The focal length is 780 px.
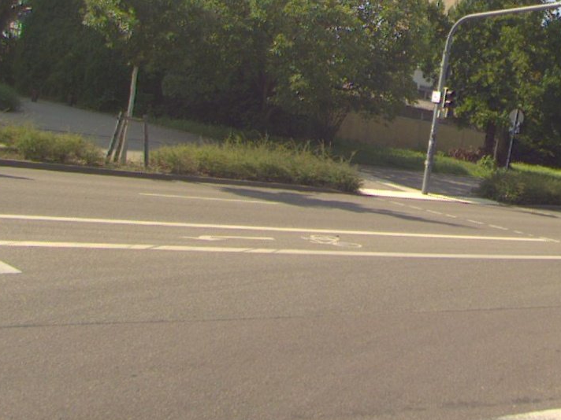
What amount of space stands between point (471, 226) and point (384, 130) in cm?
3281

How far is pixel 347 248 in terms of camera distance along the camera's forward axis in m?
10.8

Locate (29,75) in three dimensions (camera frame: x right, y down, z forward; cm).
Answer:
(-1198, -634, 3953)

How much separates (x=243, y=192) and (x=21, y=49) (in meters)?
26.7

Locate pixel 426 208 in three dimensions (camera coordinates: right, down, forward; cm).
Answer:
(369, -4, 1929)

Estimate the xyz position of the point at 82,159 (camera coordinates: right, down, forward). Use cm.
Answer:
(-422, -110, 1767)

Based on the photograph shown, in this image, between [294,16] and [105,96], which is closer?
[294,16]

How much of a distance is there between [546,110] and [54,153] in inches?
988

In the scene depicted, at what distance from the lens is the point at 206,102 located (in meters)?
38.1

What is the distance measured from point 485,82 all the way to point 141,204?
26.6 metres

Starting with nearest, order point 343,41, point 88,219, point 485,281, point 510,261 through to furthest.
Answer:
point 485,281, point 88,219, point 510,261, point 343,41

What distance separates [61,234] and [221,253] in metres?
1.74

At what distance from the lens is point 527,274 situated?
1026cm

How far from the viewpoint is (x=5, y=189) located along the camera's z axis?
12.3m

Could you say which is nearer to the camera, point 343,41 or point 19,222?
point 19,222

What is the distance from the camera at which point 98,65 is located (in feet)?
115

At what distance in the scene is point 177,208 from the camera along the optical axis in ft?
42.0

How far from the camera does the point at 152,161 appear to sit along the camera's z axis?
747 inches

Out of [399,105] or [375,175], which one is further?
[399,105]

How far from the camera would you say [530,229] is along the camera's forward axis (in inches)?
670

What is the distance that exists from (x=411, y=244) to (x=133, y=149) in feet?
39.0

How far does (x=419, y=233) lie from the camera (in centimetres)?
1345

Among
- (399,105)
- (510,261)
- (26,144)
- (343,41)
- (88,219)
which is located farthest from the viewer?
(399,105)
